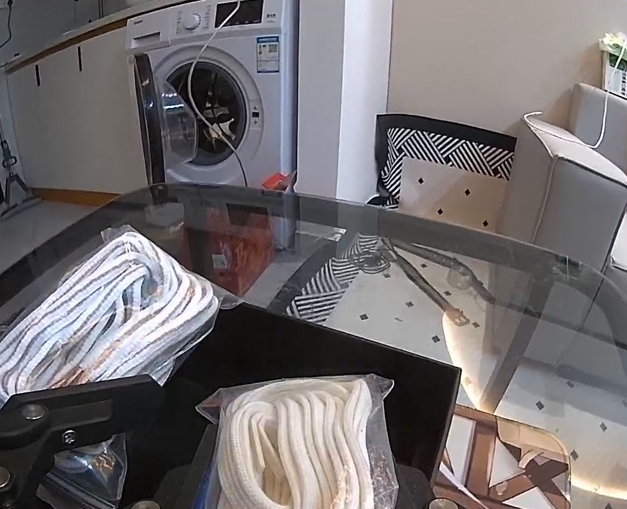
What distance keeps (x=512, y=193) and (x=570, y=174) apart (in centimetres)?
52.6

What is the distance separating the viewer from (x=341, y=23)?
2.976 ft

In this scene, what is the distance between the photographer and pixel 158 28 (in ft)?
3.40

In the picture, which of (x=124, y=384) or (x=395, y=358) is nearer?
(x=124, y=384)

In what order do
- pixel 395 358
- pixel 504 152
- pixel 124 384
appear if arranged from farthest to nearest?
1. pixel 504 152
2. pixel 395 358
3. pixel 124 384

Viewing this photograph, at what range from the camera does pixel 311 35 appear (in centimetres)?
94.6

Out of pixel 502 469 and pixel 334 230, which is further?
pixel 334 230

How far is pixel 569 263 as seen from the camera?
0.40 m

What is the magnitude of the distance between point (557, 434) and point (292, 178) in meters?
1.05

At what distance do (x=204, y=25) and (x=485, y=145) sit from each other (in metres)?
1.05

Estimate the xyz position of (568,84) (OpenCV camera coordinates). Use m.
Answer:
(0.923, -0.687, 1.111)

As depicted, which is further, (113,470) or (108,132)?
(108,132)

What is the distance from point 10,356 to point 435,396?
159 mm

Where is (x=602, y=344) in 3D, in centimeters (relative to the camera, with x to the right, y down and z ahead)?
(28.1, 6.8, 29.4)

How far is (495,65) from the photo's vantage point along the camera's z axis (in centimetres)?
121.8

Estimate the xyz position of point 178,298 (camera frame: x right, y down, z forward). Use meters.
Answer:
(-0.053, 0.016, 0.146)

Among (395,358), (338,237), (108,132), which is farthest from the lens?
(108,132)

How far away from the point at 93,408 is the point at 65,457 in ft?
0.09

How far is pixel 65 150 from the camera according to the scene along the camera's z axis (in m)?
1.62

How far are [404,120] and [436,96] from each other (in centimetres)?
16.6

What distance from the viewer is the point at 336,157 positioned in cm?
109.7

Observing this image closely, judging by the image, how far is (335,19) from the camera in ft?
2.97

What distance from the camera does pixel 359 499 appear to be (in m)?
0.07
